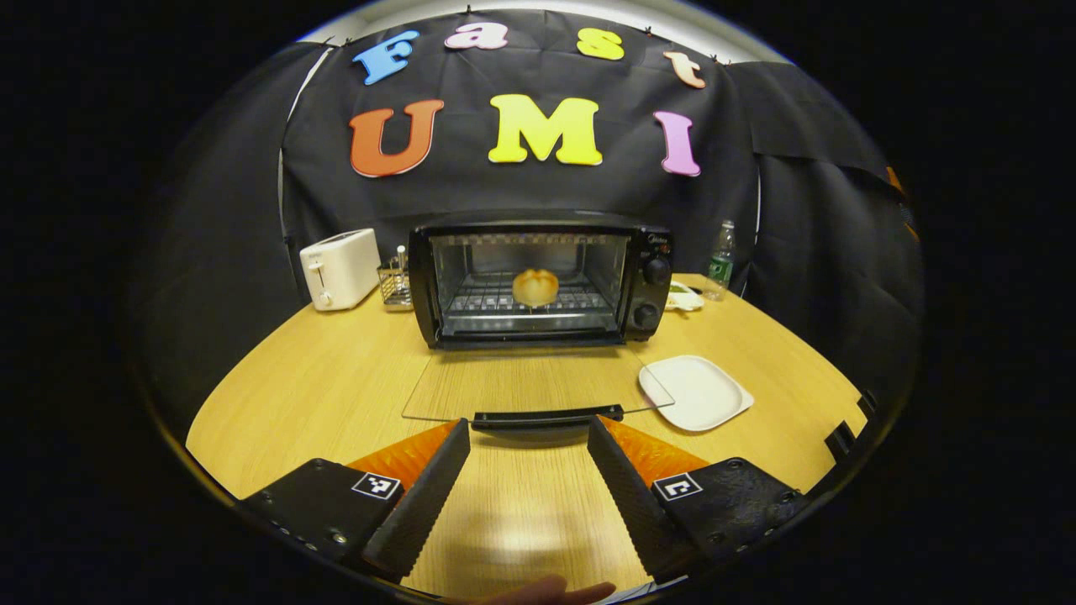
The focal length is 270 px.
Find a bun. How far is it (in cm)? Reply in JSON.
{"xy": [535, 284], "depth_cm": 38.3}
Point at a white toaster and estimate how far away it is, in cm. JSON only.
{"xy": [341, 259], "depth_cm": 41.0}
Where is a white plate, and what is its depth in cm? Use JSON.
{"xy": [711, 397], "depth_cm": 25.5}
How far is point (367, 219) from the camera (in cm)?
63.4
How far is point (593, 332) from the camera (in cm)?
36.0
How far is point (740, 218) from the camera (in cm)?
68.1
